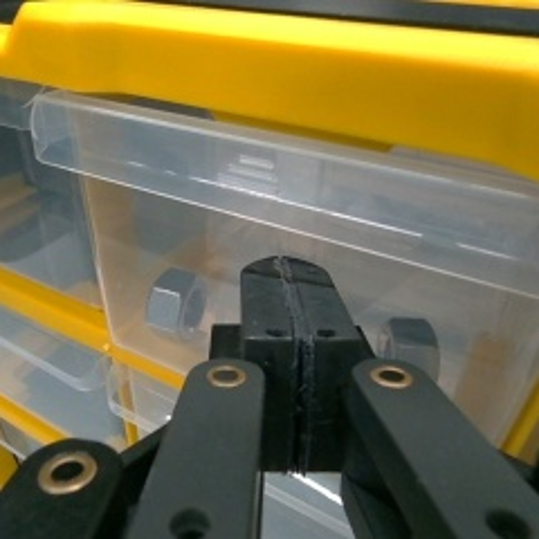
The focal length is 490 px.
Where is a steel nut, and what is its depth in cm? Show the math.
Pixel: (178, 290)
Endpoints: (152, 293), (203, 310)
Size in the image = √((203 − 152)² + (310 − 293)²) = 54 px
True size ≈ 1.6 cm
Depth = focal length × true size / size in the image = 490 × 1.6 / 54 = 14.5 cm
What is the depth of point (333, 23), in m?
0.086
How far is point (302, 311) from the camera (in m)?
0.090
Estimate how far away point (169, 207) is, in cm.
12.0
